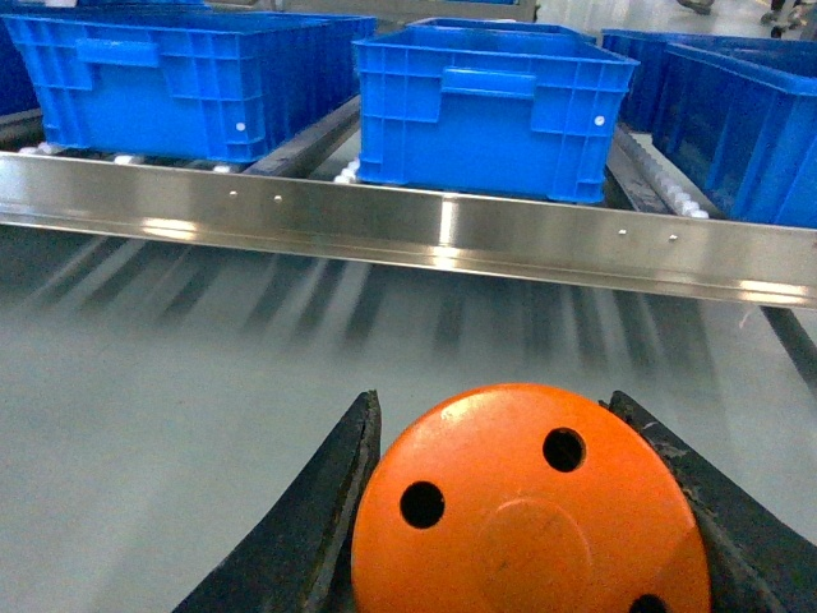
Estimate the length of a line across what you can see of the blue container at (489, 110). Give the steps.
Real span ≈ 30.3 cm
Edge pixels: (362, 98), (614, 123)
Apparent span = √((614 - 362)² + (123 - 98)²) = 253 px
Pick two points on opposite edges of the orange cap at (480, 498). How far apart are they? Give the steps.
Real span ≈ 4.4 cm
Edge pixels: (363, 498), (684, 498)
Apparent span = 684 - 363 = 321 px
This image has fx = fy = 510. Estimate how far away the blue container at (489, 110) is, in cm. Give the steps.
Depth = focal length × real span / apparent span = 510 × 30.3 / 253 = 61.1 cm
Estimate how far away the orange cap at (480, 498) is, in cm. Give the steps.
Depth = focal length × real span / apparent span = 510 × 4.4 / 321 = 7.0 cm
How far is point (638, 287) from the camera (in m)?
0.631
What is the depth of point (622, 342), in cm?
94.8
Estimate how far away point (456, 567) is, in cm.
6.6
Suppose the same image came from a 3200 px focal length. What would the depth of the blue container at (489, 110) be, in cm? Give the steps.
Depth = focal length × real span / apparent span = 3200 × 30.3 / 253 = 383.2 cm
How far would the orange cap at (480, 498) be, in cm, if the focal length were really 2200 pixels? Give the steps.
Depth = focal length × real span / apparent span = 2200 × 4.4 / 321 = 30.2 cm
